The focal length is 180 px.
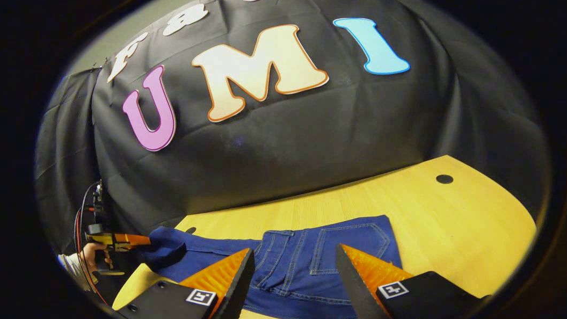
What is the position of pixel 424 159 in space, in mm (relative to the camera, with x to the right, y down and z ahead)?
(493, -18, 451)

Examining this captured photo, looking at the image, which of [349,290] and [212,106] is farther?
[212,106]

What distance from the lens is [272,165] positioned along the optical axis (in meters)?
0.51

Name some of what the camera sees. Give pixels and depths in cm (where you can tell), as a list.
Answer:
- cuffs (165, 245)
- table (457, 220)
- waist (291, 258): 24.4 cm
- jeans (318, 269): 20.5 cm
- back pocket (355, 236): 24.3 cm

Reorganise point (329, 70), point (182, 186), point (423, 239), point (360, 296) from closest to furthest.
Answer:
point (360, 296) < point (423, 239) < point (329, 70) < point (182, 186)

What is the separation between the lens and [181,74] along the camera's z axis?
44.9cm

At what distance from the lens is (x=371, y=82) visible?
405 millimetres

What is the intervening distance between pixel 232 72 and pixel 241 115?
0.16m

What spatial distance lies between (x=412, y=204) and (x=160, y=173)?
0.85m

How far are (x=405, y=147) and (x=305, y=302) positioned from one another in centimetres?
53.8

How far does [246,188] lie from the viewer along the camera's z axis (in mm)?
555

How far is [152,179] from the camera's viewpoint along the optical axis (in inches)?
22.96

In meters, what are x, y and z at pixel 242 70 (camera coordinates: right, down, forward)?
(-0.123, -0.305, 0.441)

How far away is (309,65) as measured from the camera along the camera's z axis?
0.42m

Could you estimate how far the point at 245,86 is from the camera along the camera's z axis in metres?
0.45

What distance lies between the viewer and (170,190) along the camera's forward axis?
1.962 ft

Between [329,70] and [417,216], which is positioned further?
[329,70]

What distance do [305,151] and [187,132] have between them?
38.4 centimetres
